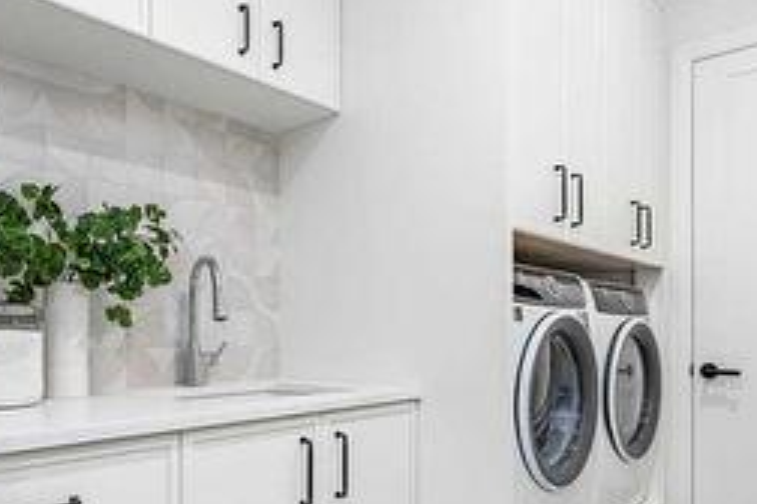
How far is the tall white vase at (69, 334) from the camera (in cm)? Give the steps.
Edge pixels: (67, 283), (67, 399)
Real size: about 28.3 cm
Apparent size = 399 - 283 = 116 px
Focal length: about 670 px
Distance = focal length * real size / apparent size = 670 * 28.3 / 116 = 163.5 cm
